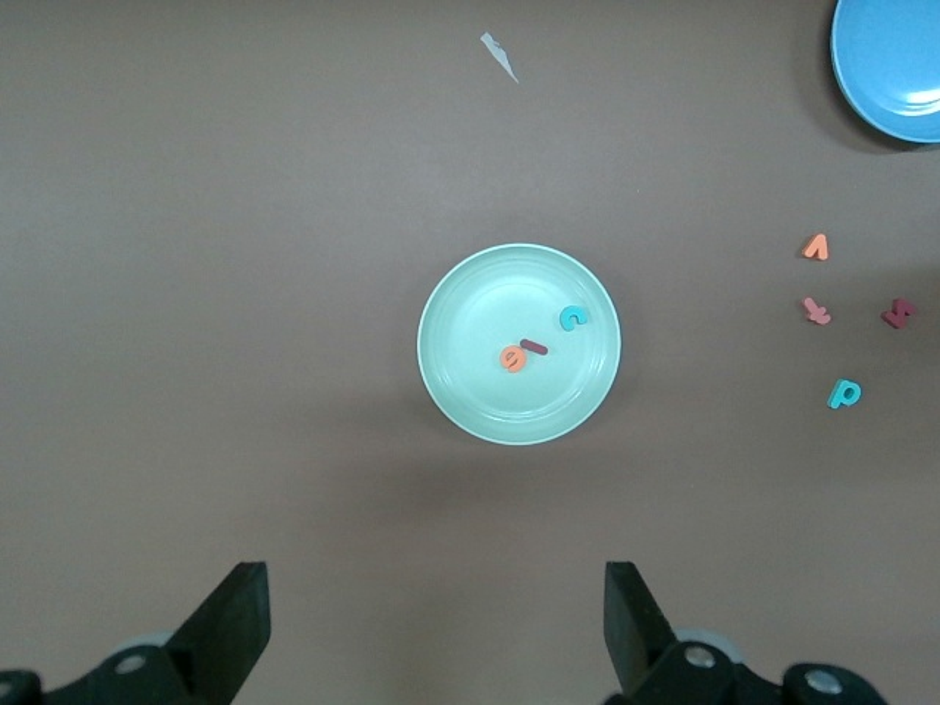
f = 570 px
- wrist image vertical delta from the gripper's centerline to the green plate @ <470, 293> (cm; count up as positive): 9.2
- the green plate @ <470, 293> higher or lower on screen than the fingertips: higher
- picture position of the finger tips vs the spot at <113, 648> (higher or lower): higher
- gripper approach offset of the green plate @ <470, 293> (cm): 41.0
